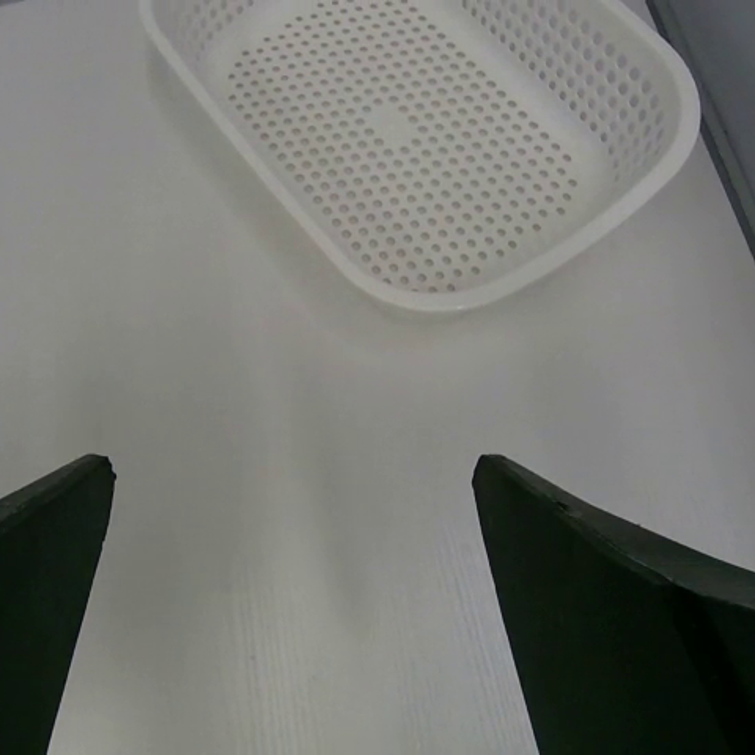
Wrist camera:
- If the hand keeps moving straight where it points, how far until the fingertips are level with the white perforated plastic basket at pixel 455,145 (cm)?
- Around 34 cm to go.
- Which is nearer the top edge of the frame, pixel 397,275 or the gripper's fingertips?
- Pixel 397,275 is nearer the top of the frame than the gripper's fingertips.
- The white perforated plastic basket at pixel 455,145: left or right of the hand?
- From what I can see, right.
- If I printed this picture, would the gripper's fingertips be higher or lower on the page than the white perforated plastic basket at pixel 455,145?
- The gripper's fingertips are lower in the picture.
